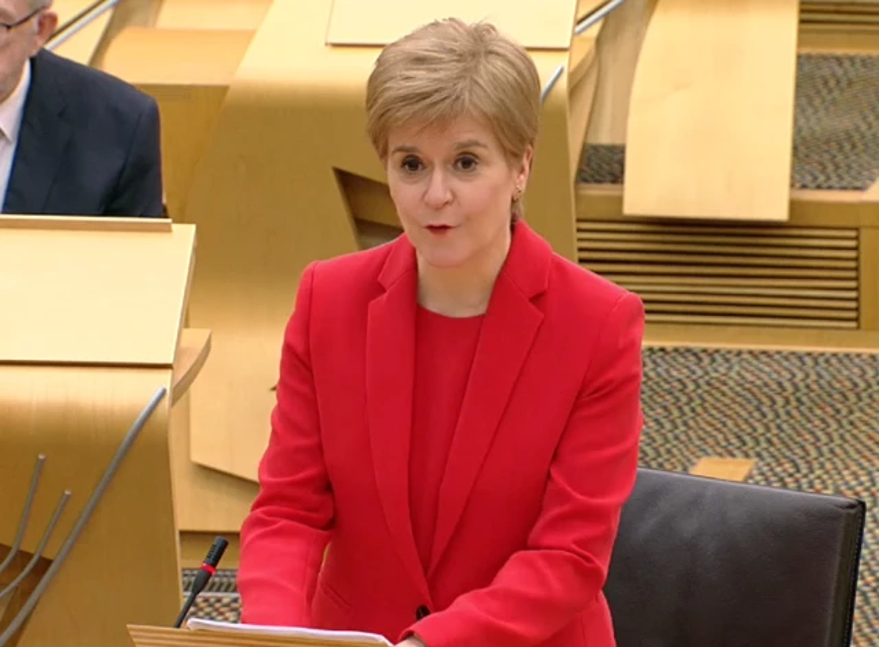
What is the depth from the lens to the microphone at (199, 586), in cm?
655.5
